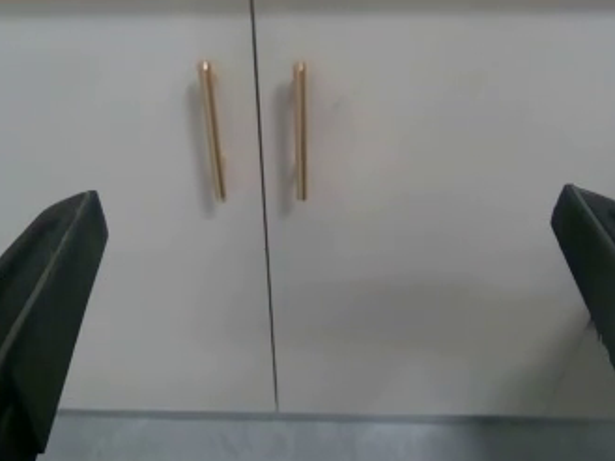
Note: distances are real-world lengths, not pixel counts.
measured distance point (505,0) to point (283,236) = 13.3 inches
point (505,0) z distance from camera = 20.0 inches
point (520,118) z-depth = 23.4 inches
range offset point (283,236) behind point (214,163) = 4.4 inches
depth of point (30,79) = 22.0 inches
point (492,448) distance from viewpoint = 41.2 inches
